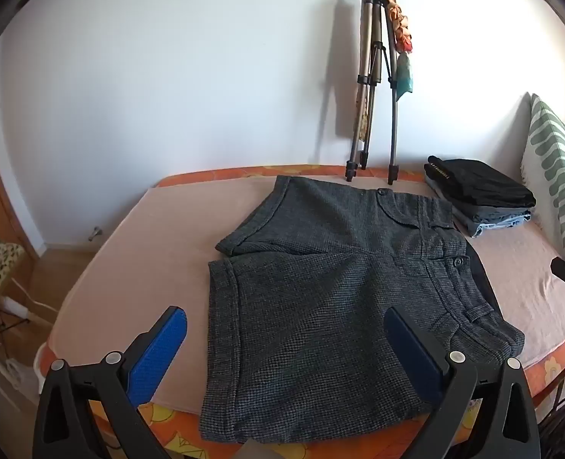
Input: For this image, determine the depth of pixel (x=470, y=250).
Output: 11.9 in
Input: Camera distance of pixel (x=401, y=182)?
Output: 21.4 in
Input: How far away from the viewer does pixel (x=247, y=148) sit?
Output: 24.1 in
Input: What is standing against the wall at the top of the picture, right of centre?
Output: A folded tripod
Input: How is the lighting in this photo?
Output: The scene is bright enough to see clearly, with soft shadows on the wall and a darker area at the lower left.
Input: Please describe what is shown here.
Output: A gripper with blue pads reaches over a pinkish surface where a dark grey textured garment is spread out, with folded clothes and a tripod near a pale wall.
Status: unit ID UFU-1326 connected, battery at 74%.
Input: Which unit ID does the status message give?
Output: The unit ID is UFU-1326.
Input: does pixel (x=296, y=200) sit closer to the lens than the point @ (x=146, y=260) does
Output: Nope
